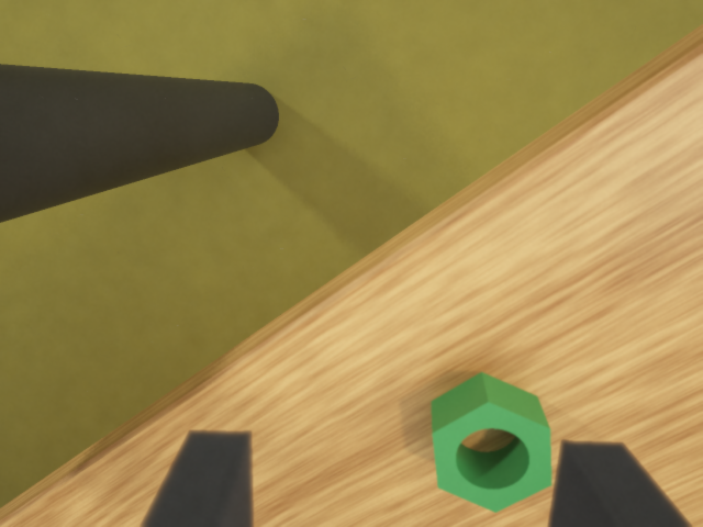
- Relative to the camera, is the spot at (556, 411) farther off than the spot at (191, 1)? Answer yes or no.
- No
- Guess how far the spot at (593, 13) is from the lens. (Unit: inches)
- It's about 27.4 inches away.
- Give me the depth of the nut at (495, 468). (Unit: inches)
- Its depth is about 7.6 inches.
